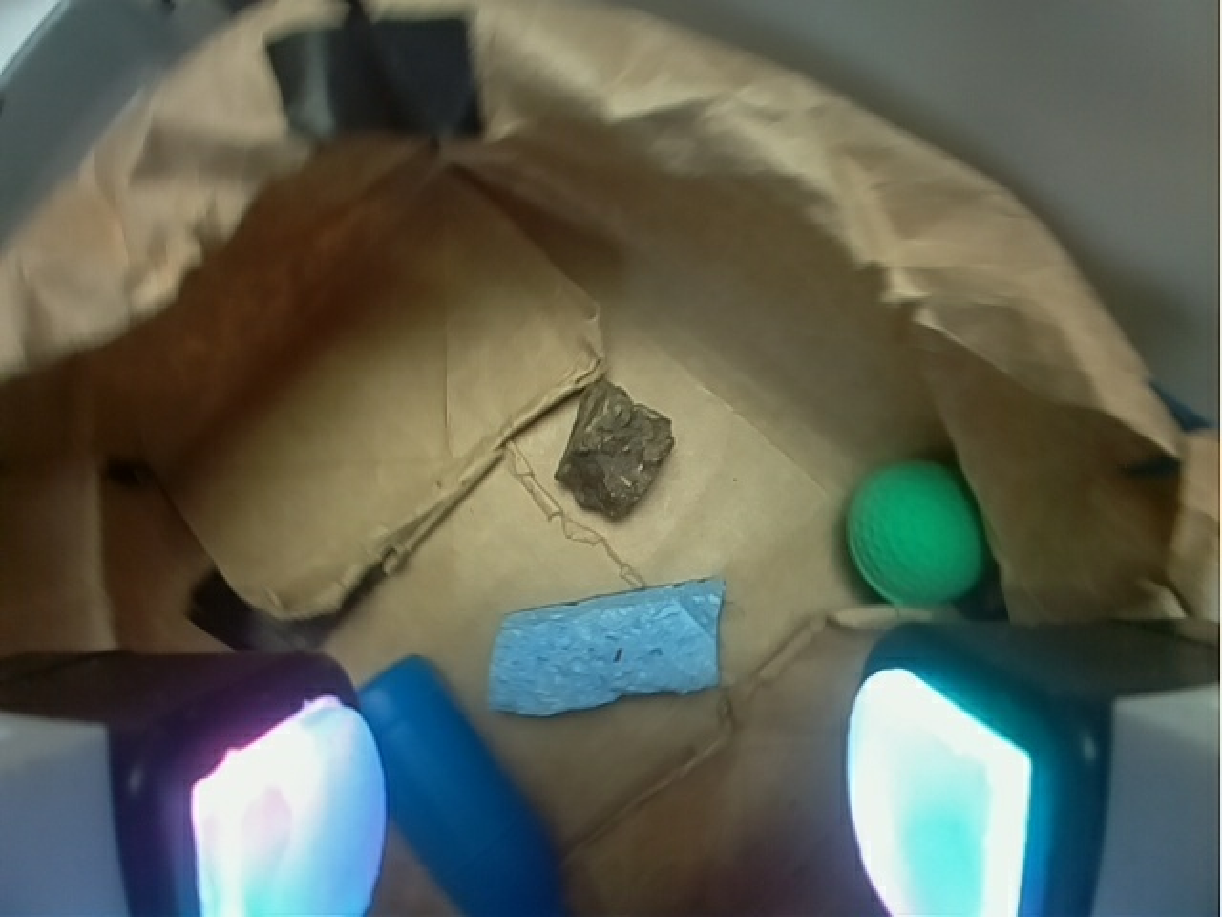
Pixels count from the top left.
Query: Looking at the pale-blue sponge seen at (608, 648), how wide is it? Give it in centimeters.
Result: Looks like 3.0 cm.
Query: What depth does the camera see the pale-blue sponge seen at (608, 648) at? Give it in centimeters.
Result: Roughly 17.6 cm from the viewpoint.
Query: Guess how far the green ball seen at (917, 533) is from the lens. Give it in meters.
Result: About 0.162 m from the camera.
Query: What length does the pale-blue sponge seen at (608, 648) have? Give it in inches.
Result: Around 2.5 in, longest side.
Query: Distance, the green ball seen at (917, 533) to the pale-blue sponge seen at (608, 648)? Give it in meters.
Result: Looks like 0.088 m.
